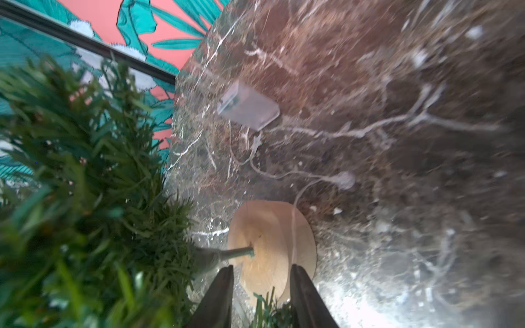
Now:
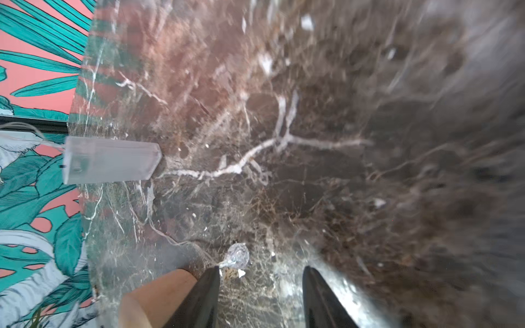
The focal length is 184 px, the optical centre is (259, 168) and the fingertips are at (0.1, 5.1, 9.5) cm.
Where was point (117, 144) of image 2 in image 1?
[257, 96]
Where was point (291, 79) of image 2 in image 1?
[441, 73]
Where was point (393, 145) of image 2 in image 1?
out of view
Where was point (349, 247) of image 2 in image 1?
[456, 203]
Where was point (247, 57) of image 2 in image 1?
[399, 49]
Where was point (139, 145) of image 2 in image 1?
[268, 101]
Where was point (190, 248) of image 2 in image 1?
[288, 187]
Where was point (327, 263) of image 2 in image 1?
[430, 212]
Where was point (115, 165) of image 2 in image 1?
[248, 111]
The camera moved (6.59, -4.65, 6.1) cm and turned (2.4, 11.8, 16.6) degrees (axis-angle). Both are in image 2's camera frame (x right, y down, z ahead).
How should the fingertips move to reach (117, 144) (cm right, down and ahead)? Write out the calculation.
Same point in image 1: (257, 96)
Lens distortion: small
Corrected for the turn = (257, 96) rotated by (-2.4, -11.8, -16.6) degrees = (199, 111)
Parallax in x = 199 - 117 = 82 px
Pixels from centre = 199 - 259 = -60 px
Depth = (focal length * move right - pixels from centre * move ahead) / parallax = (184 * 6.59 - (-60) * 6.1) / 82 = (1212.56 - (-366)) / 82 = 1578.56 / 82 = 19.3 cm
Right of the camera = (x - centre x) * depth / focal length = (117 - 259) * 19.3 / 184 = -14.9 cm
Down from the camera = (y - centre y) * depth / focal length = (144 - 168) * 19.3 / 184 = -2.5 cm
From the fingertips = (right, down, depth) - fingertips = (-14.9, -2.5, 19.3) - (0.1, 5.1, 9.5) = (-15.0, -7.6, 9.8) cm
If I closed now, would that point be between the fingertips? no
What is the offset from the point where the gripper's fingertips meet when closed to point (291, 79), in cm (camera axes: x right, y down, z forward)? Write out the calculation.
Same point in image 1: (441, 73)
Lens distortion: small
Corrected for the turn = (441, 73) rotated by (-2.4, -11.8, -16.6) degrees = (349, 60)
Parallax in x = 349 - 291 = 58 px
Pixels from centre = 349 - 259 = 90 px
Depth = (focal length * move right - pixels from centre * move ahead) / parallax = (184 * 6.59 - 90 * 6.1) / 58 = (1212.56 - 549) / 58 = 663.56 / 58 = 11.4 cm
Right of the camera ~ 1.9 cm
Down from the camera ~ -5.2 cm
From the fingertips = (right, down, depth) - fingertips = (1.9, -5.2, 11.4) - (0.1, 5.1, 9.5) = (1.8, -10.3, 1.9) cm
If I closed now, would that point be between the fingertips? no
